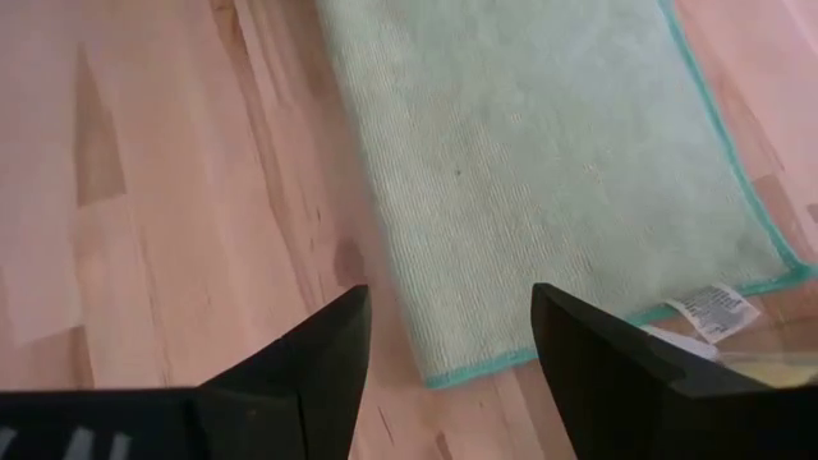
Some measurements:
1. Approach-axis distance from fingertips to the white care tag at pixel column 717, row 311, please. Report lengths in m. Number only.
0.089
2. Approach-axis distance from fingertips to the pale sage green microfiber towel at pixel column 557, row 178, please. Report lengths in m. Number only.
0.131
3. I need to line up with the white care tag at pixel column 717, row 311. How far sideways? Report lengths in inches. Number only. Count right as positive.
5.8
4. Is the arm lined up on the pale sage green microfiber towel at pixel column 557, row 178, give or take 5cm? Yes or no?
no
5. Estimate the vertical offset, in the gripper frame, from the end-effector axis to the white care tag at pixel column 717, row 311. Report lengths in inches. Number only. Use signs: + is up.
-2.3
